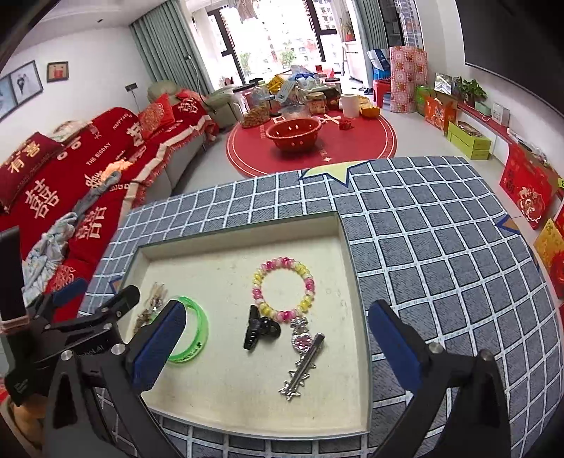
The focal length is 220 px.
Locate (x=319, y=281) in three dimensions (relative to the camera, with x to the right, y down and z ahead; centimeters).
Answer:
(4.4, 4.1, 21.5)

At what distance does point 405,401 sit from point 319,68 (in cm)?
168.8

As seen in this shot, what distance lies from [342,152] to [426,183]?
0.369m

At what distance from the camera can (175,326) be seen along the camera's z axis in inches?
3.59

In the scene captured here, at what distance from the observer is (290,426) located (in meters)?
0.130

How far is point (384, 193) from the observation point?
0.273m

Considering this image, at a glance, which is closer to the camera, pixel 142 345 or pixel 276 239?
pixel 142 345

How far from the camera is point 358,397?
13.3 cm

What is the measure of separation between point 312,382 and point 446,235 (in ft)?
0.728

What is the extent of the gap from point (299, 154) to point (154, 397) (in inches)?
26.76

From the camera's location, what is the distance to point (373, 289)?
195 mm

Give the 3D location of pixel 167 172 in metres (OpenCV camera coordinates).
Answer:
(-0.732, -0.464, 1.286)

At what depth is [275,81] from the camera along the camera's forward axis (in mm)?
1139

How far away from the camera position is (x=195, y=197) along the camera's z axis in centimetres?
39.2

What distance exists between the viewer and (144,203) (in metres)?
1.019

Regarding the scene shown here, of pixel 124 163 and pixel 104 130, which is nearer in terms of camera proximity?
pixel 124 163

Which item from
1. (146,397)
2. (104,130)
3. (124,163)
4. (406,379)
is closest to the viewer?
(406,379)

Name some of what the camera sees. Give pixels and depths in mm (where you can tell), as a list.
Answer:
- cloth-covered table (440, 246): 198 mm
- tray (239, 228): 250 mm
- bead bracelet (282, 289)
